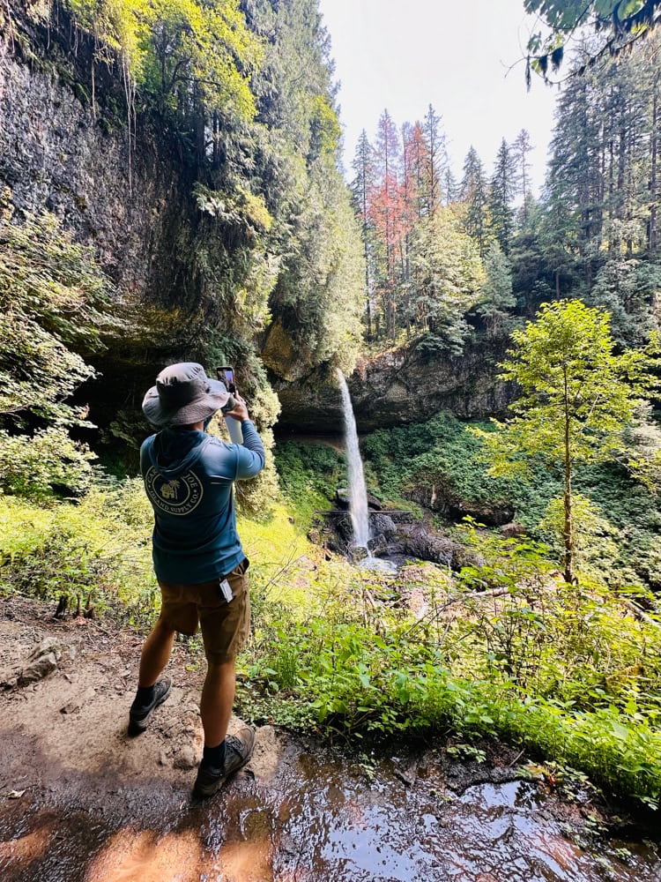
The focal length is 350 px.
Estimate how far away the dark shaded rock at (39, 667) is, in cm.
242.2
